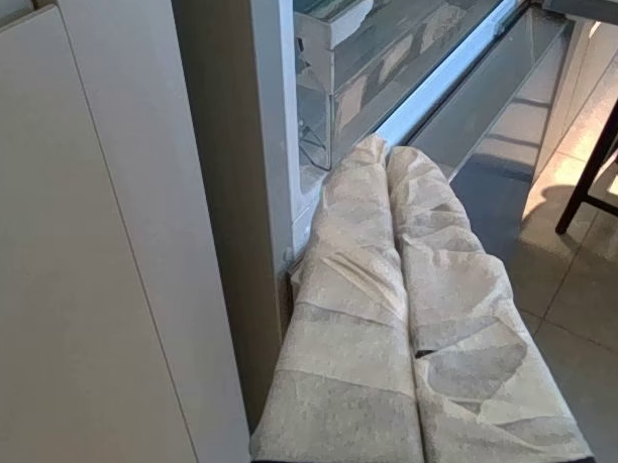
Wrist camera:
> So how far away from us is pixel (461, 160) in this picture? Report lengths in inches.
around 24.9 inches
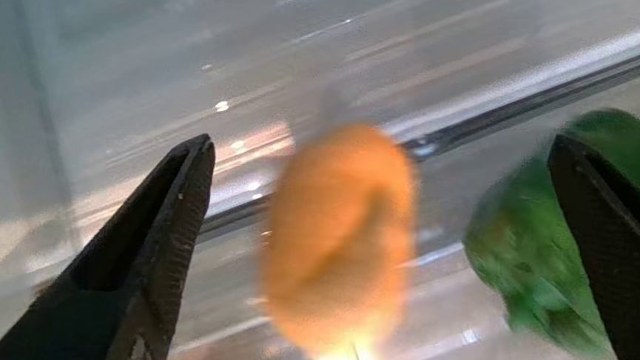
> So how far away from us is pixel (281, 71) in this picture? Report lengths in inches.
around 11.1 inches
